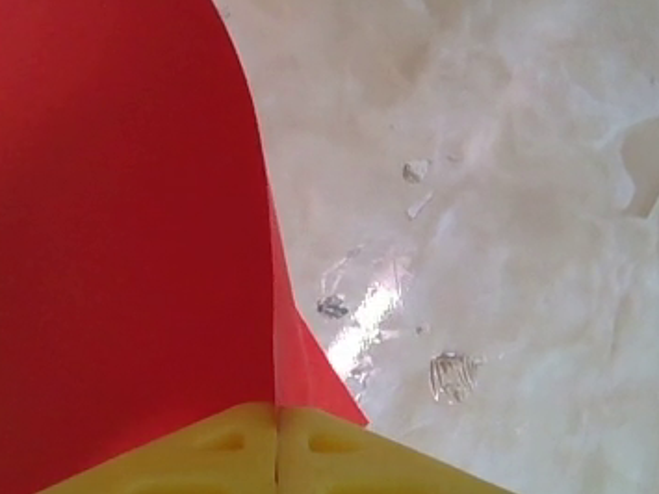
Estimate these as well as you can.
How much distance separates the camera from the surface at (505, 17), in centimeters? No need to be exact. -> 23
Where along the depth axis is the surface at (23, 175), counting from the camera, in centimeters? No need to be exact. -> 14
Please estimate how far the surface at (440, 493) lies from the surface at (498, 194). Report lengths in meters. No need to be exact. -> 0.16
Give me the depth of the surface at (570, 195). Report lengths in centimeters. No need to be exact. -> 24
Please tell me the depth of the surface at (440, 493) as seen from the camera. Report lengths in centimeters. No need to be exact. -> 7
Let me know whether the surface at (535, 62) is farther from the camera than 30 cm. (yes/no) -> no
